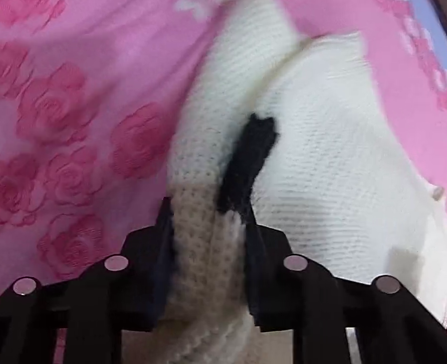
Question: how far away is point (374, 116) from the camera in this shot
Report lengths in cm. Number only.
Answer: 20.8

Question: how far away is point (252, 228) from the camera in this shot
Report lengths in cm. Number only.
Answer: 10.6

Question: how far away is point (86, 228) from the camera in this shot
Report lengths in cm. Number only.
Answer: 11.9

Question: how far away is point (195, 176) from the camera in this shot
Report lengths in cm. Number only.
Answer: 11.7

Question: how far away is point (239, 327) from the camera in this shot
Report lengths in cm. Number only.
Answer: 10.2

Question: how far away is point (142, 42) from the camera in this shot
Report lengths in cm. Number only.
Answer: 13.3

